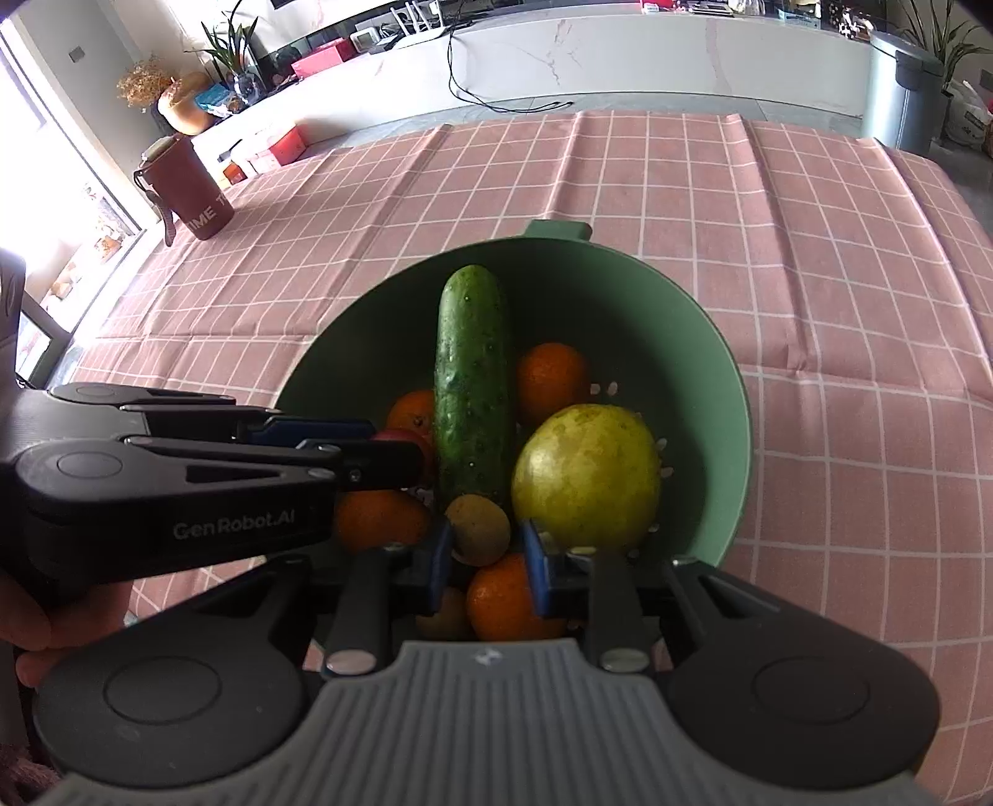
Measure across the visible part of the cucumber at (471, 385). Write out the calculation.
True size ≈ 3.5 cm
Edges: (434, 385), (516, 385)
Size in the image = 516 - 434 = 82 px
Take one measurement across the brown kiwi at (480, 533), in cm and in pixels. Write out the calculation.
True size ≈ 2.9 cm
Edges: (473, 494), (486, 567)
Size in the image = √((486 - 473)² + (567 - 494)²) = 74 px
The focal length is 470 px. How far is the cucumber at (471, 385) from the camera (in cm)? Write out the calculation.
Distance from the camera = focal length · true size / size in the image = 470 · 3.5 / 82 = 20.1 cm
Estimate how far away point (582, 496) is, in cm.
16.2
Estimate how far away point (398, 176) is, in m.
0.437
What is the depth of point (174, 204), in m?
0.473
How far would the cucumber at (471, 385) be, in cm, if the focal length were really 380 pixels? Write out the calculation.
Distance from the camera = focal length · true size / size in the image = 380 · 3.5 / 82 = 16.2 cm
